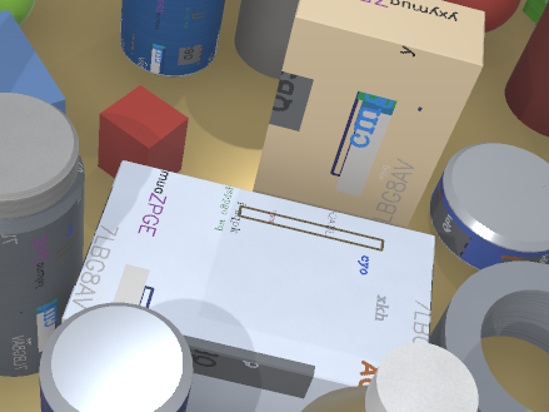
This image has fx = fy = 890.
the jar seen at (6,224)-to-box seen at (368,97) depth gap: 3.1 inches
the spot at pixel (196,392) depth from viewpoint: 16.8 inches
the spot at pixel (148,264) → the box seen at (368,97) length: 5.2 inches
